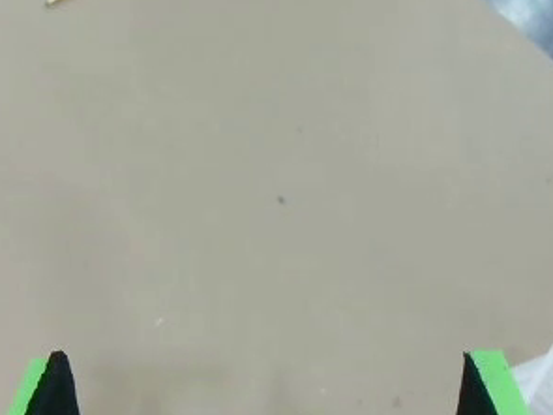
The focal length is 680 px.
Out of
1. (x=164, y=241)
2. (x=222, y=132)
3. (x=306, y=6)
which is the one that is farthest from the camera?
(x=306, y=6)

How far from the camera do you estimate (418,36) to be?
0.510m

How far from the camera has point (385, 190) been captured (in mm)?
468

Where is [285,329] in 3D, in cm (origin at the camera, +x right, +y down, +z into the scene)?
(0.6, 7.7, 42.9)

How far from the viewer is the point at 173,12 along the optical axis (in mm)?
478

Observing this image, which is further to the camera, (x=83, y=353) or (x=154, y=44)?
(x=154, y=44)

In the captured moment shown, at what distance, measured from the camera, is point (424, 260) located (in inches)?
18.06

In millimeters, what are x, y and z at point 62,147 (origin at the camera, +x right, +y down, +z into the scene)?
(-141, -39, 436)

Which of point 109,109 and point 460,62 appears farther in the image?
point 460,62

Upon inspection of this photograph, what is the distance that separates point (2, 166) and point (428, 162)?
294 millimetres

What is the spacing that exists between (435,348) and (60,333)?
9.55 inches

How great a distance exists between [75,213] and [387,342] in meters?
0.218

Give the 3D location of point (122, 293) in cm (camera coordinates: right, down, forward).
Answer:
(-9.6, 5.4, 41.7)

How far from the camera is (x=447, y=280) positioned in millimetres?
457

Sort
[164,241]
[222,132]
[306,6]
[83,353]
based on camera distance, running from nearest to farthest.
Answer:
[83,353] < [164,241] < [222,132] < [306,6]

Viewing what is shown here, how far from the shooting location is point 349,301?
1.446 ft

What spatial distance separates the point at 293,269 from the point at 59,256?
5.91 inches

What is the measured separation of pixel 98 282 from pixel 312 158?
16.5 cm

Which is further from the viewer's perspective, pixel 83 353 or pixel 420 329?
pixel 420 329

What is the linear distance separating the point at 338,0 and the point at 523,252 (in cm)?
23.5

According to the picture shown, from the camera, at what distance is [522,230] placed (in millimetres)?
479

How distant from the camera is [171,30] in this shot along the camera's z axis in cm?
47.4

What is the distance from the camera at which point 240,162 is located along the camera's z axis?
45.5 centimetres
